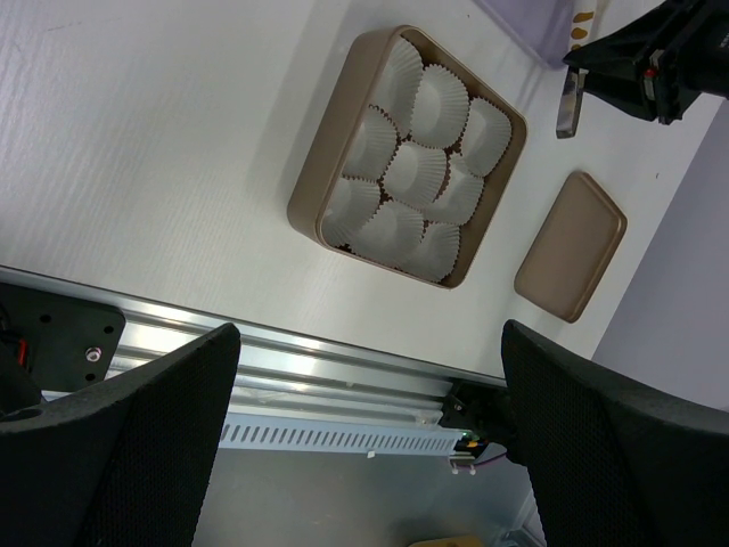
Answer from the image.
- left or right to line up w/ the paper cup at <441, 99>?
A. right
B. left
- A
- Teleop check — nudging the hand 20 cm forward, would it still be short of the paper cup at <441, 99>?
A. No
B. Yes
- B
